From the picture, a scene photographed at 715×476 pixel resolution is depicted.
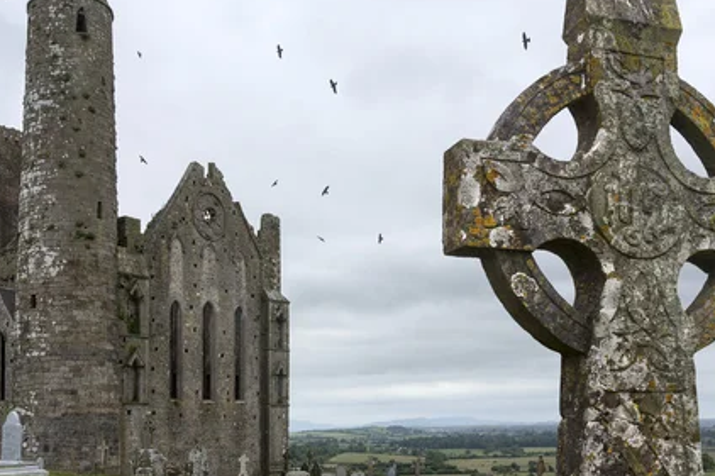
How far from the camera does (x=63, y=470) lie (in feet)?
99.9

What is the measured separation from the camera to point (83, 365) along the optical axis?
3135 cm

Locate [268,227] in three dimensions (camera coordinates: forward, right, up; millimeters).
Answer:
(44358, -4206, 483)

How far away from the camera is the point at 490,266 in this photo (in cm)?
517

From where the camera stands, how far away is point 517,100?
5380 mm

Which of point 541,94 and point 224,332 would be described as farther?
point 224,332

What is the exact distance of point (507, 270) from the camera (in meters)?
5.11

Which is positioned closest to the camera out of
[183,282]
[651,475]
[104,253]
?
[651,475]

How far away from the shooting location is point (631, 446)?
5180mm

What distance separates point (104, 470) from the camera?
31.2m

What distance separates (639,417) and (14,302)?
33.7 meters

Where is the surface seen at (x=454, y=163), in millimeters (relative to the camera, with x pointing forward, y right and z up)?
(5144, 539, 412)

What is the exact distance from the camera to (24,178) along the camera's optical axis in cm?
3284

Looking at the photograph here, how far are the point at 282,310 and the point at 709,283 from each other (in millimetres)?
37484

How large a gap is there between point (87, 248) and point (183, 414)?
9.19 meters

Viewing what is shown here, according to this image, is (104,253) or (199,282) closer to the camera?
(104,253)

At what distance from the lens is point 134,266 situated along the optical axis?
36400 mm

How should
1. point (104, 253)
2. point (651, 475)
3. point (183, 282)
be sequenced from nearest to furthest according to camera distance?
point (651, 475), point (104, 253), point (183, 282)

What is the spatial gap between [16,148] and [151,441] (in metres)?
20.8

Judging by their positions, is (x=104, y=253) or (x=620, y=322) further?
(x=104, y=253)

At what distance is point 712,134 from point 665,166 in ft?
2.05

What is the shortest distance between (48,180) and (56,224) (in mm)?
1554

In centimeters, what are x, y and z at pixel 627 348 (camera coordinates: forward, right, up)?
(530, 155, -63)
